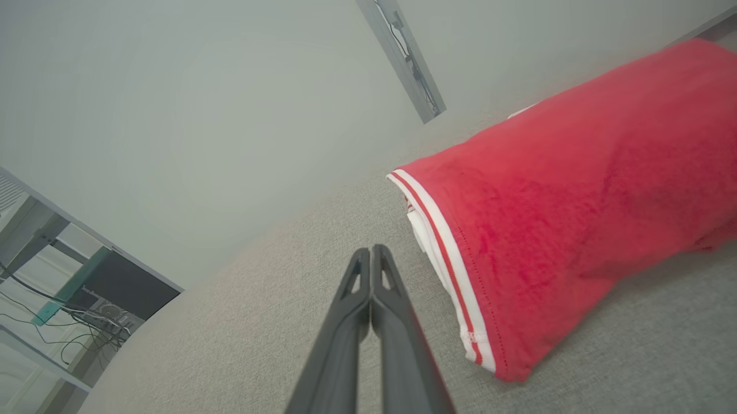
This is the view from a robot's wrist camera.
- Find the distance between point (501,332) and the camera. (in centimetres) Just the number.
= 15.2
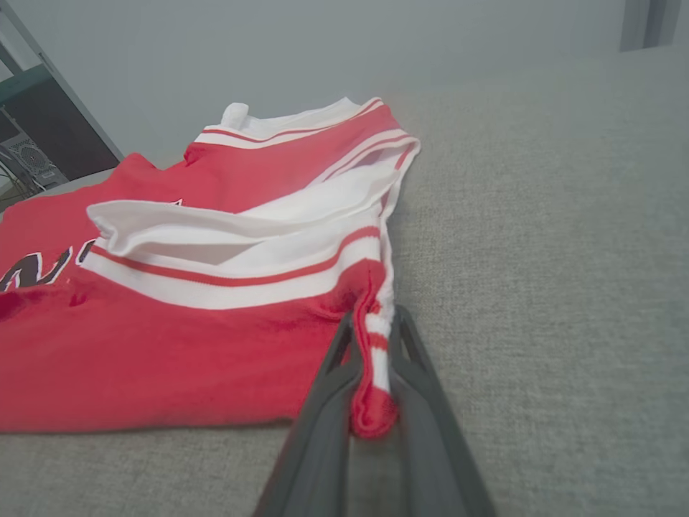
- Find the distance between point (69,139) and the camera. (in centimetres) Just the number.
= 120.8
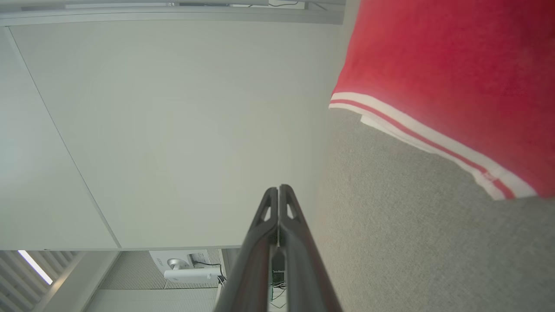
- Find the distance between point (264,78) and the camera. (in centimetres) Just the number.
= 68.8
